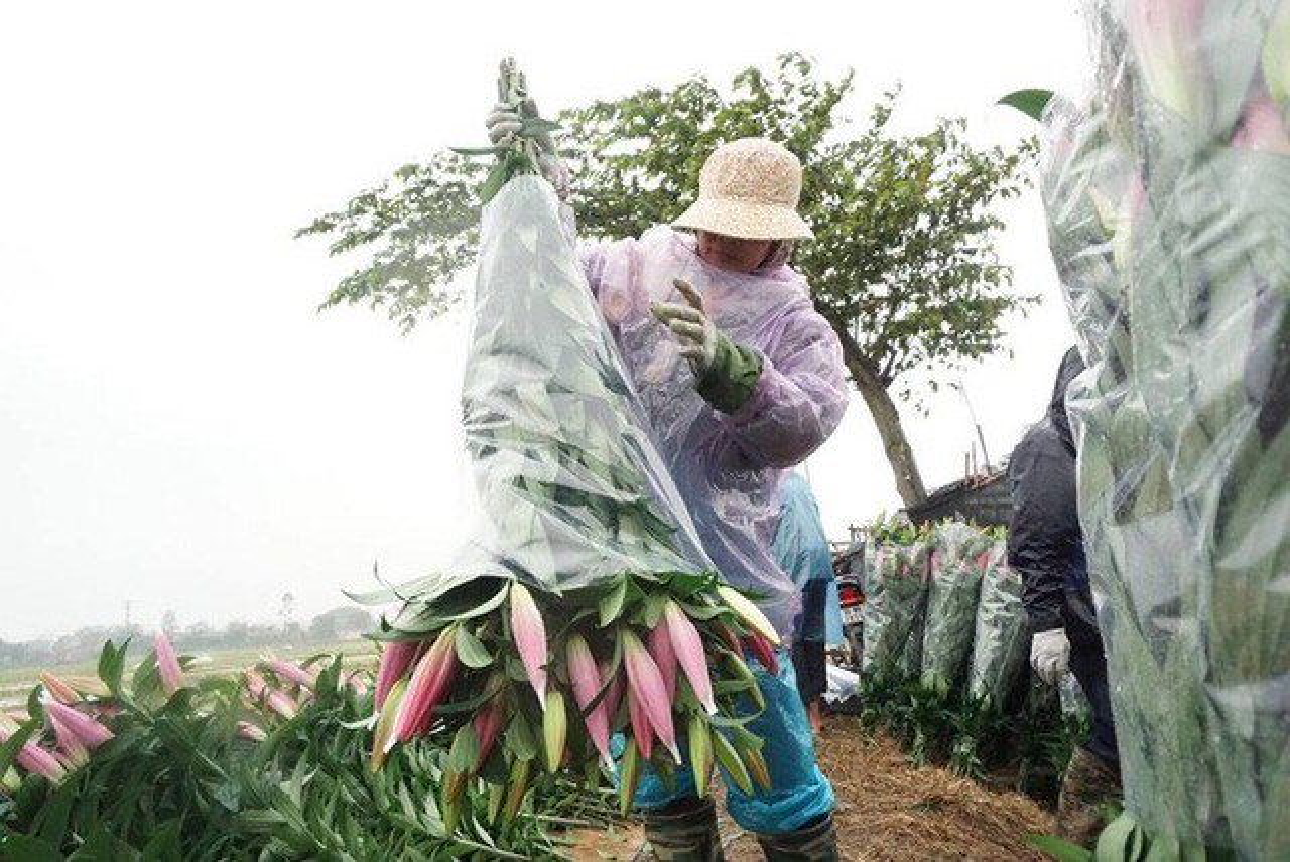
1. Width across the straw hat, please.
24 centimetres
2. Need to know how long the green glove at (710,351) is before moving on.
23 centimetres
